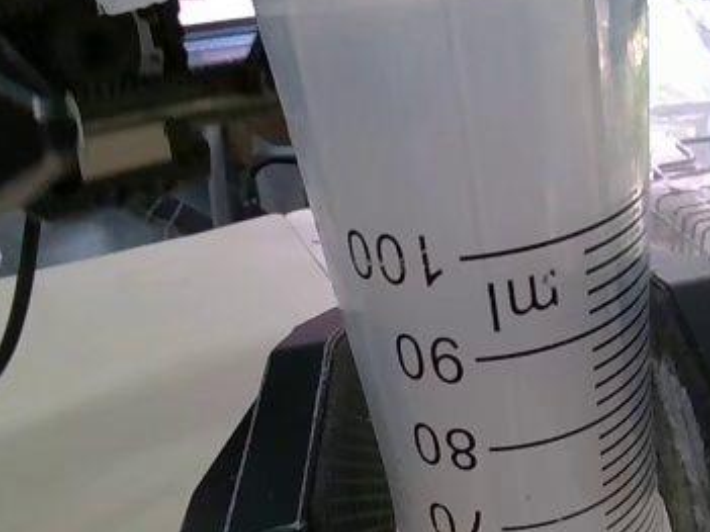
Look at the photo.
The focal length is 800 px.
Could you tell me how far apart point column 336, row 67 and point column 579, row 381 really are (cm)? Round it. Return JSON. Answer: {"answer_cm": 4}
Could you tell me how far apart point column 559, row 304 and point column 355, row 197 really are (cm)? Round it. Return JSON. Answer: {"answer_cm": 2}
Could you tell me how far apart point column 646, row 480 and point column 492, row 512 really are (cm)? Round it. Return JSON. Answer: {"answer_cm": 2}
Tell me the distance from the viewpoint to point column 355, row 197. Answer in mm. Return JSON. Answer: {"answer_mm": 70}
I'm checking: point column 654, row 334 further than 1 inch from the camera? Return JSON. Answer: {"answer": true}
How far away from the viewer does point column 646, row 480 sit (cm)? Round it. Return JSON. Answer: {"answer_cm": 8}
